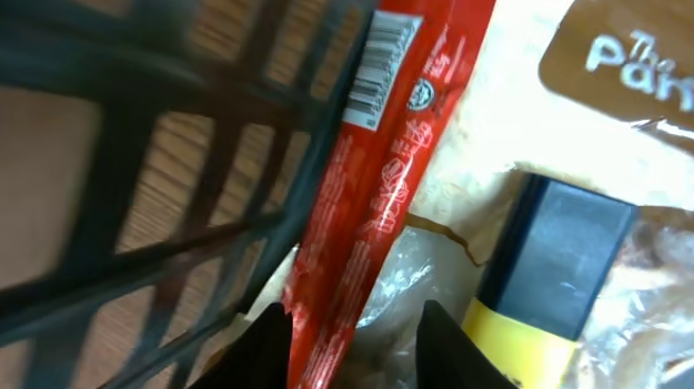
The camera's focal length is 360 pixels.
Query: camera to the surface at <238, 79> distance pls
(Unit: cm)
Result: approximately 6.6 centimetres
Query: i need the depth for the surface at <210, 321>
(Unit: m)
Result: approximately 0.107 metres
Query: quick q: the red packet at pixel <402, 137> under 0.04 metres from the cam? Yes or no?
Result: no
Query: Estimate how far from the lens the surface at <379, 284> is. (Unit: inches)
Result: approximately 4.2 inches
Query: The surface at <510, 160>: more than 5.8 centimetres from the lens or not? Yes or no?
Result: yes
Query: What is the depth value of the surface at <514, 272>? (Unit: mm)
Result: approximately 82 millimetres
